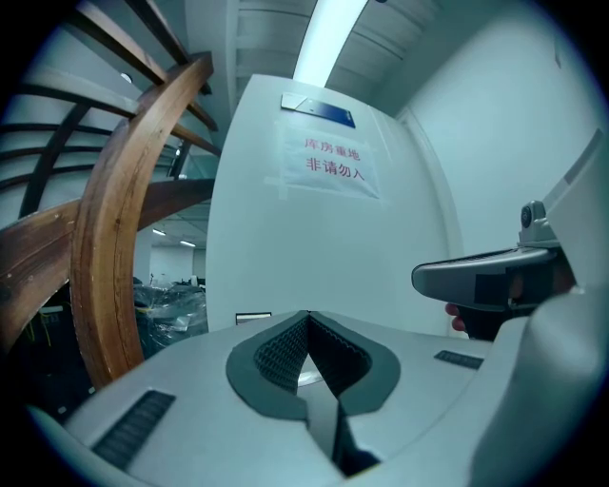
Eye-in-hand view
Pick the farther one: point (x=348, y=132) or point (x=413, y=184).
point (x=413, y=184)
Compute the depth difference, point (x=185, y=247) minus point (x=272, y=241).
239.3 centimeters
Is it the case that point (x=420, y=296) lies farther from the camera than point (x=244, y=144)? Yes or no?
yes
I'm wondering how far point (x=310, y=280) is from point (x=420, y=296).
38.5 centimeters
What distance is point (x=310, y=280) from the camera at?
28.9 centimeters
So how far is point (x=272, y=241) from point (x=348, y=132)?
44.2 centimeters
